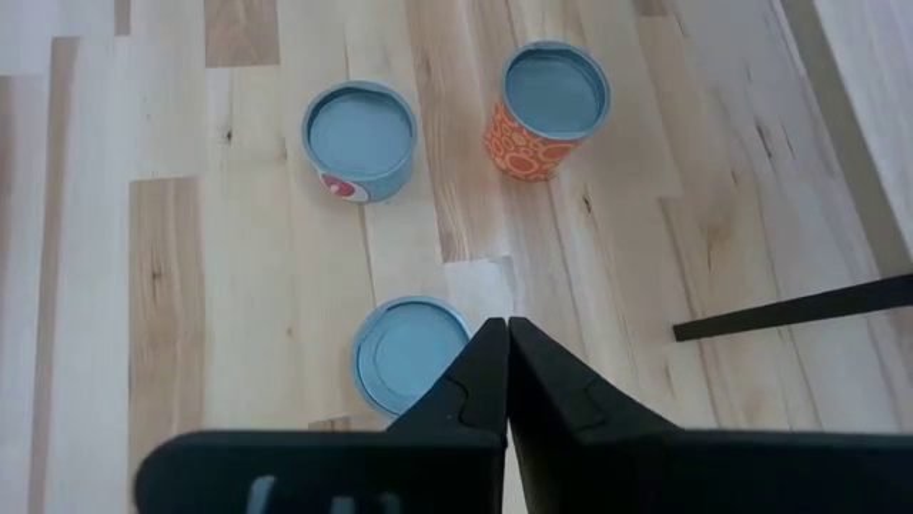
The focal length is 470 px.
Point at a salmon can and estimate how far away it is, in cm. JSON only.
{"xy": [557, 94], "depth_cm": 27.0}
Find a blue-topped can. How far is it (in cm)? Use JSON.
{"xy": [360, 127], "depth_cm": 27.3}
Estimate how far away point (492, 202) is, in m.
0.302
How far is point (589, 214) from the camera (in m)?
0.310
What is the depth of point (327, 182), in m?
0.274
